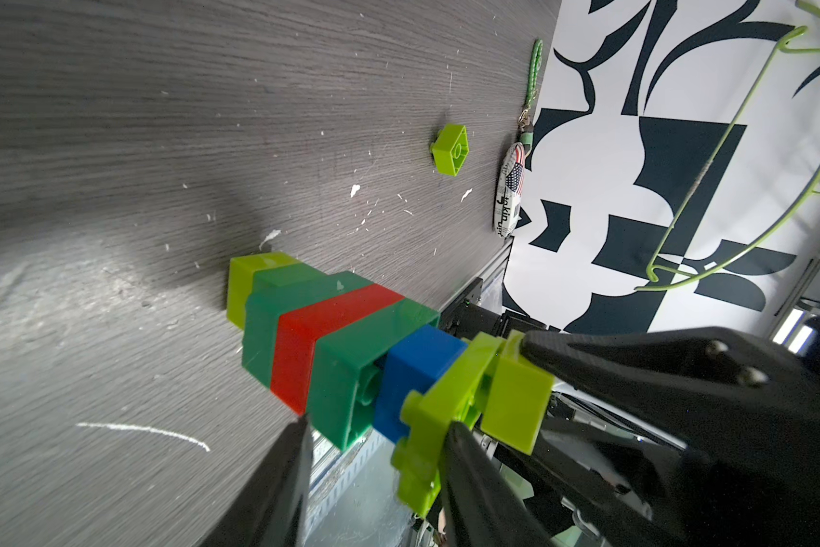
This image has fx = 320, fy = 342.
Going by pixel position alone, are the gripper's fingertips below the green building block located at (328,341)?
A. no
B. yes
B
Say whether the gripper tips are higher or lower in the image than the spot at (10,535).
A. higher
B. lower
A
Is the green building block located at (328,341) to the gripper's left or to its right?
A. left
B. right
A
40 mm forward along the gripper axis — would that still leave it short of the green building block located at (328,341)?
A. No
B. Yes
A
